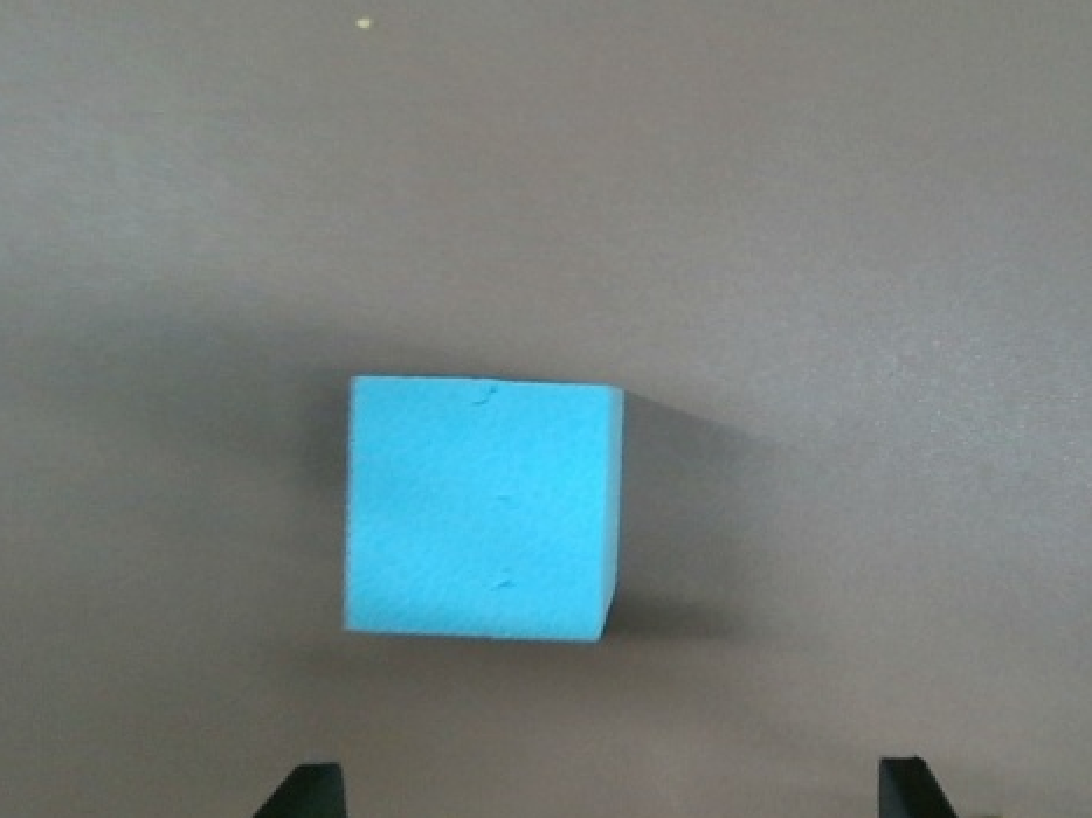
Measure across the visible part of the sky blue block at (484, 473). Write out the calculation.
Real size ≈ 5.9 cm
Edges: (478, 636), (488, 380)
Size in pixels = √((488 − 478)² + (636 − 380)²) = 256 px
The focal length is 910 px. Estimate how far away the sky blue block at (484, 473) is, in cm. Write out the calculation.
Depth = focal length × real size / size in pixels = 910 × 5.9 / 256 = 21.0 cm
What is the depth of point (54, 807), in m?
0.269
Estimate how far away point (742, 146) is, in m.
0.259
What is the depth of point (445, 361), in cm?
26.2
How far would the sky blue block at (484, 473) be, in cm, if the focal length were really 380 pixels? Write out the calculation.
Depth = focal length × real size / size in pixels = 380 × 5.9 / 256 = 8.8 cm
